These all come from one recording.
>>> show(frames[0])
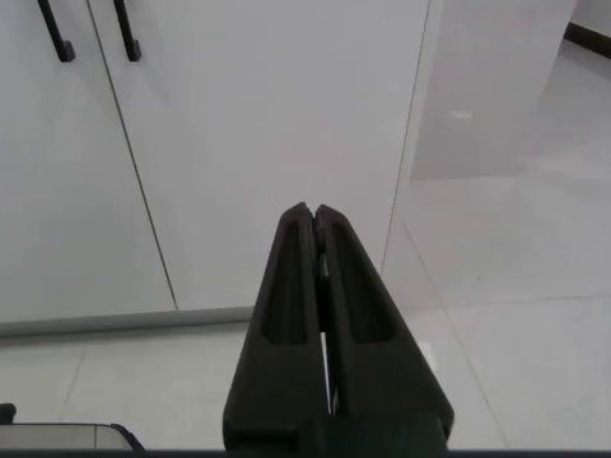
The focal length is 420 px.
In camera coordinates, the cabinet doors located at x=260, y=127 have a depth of 56.5 centimetres.
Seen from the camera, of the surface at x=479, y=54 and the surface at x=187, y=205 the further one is the surface at x=479, y=54.
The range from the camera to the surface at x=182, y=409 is 74.4 centimetres.
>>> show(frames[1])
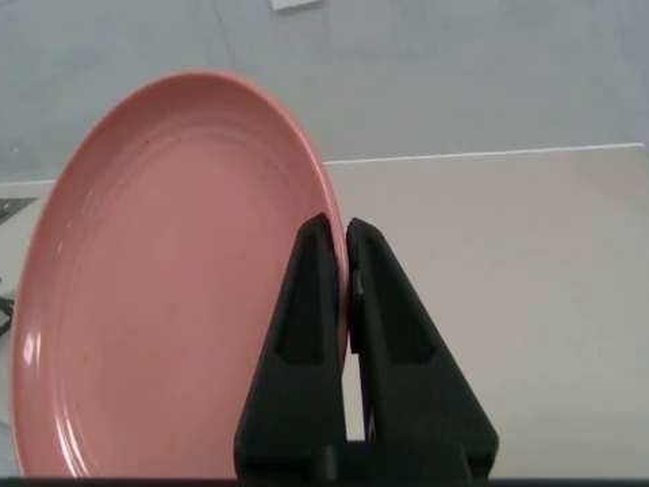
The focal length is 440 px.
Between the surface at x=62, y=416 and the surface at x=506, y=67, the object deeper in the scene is the surface at x=506, y=67.
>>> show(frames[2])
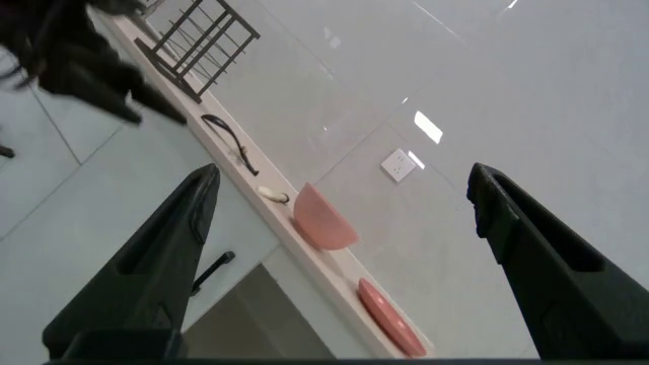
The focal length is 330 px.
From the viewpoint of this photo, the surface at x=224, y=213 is 56.3 centimetres away.
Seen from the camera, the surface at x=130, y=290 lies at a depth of 7.1 centimetres.
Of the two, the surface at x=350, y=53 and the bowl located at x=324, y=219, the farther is the surface at x=350, y=53.
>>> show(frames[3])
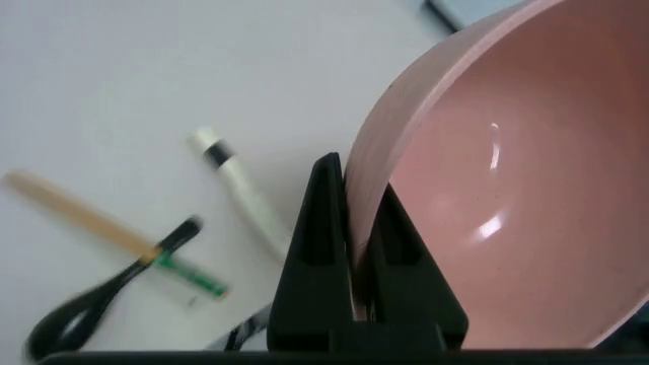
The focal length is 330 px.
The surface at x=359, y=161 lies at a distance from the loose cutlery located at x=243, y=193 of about 30.2 centimetres.
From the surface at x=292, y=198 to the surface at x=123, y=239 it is 18.2 centimetres.
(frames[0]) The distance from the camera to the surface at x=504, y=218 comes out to 110.8 centimetres.
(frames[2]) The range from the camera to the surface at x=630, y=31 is 103.7 centimetres.
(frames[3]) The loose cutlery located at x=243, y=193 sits 38.2 centimetres from the camera.
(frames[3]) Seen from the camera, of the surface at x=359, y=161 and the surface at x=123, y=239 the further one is the surface at x=123, y=239.
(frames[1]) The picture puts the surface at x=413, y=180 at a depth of 69.7 centimetres.
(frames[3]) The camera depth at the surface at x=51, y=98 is 37.3 centimetres.
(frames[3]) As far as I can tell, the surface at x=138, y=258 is 32.4 centimetres from the camera.
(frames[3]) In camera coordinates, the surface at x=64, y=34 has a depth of 41.6 centimetres.
